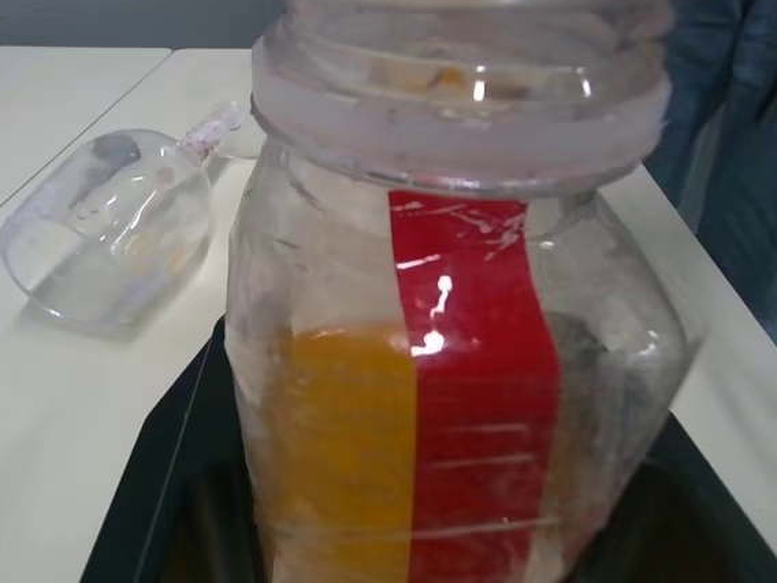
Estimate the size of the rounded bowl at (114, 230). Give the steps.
Actual size ≈ 14.1 cm
Endpoints: (36, 305), (238, 114)
Apparent size = √((238 − 36)² + (305 − 114)²) = 278 px
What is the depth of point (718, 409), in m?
0.211
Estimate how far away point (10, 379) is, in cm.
22.3
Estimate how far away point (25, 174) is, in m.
0.364
